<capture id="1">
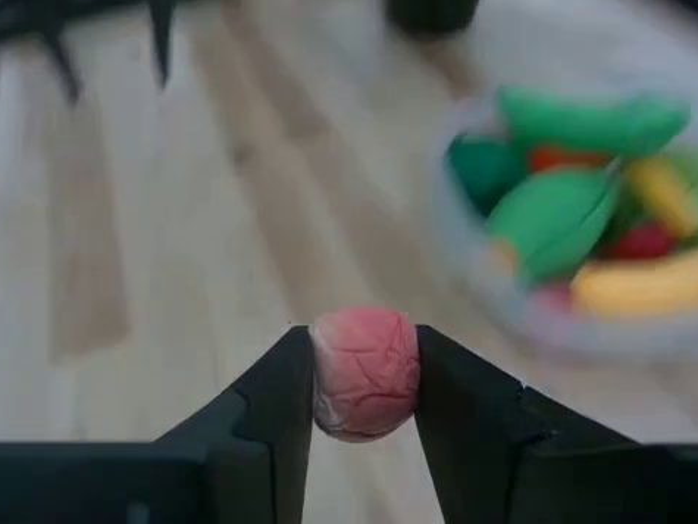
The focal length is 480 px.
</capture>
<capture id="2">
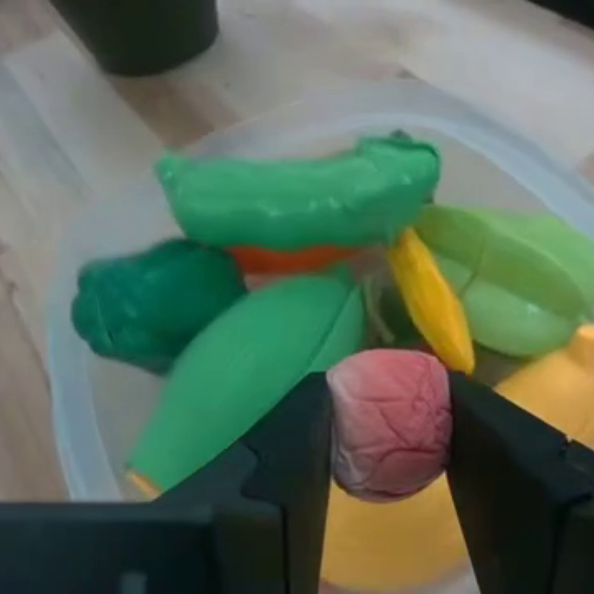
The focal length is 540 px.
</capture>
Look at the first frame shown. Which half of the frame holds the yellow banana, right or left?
Right.
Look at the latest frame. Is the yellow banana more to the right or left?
Right.
